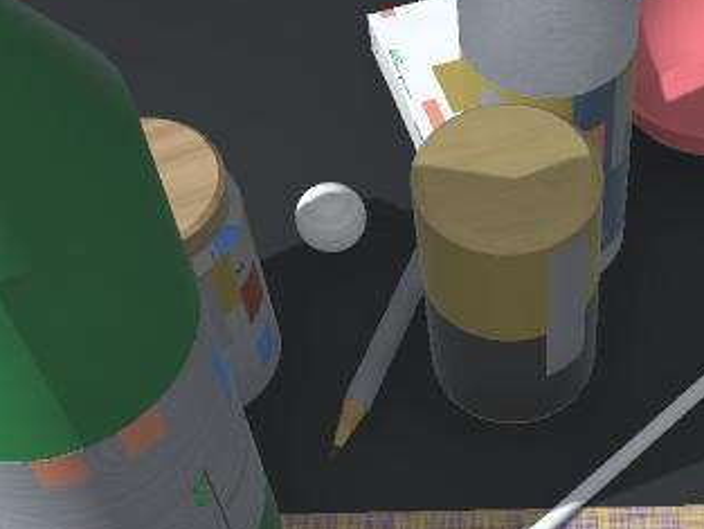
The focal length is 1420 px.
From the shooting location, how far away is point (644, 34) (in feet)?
2.135

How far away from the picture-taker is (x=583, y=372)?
55.3cm

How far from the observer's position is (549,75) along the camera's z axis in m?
0.492

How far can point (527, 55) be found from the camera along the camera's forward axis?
1.595 ft
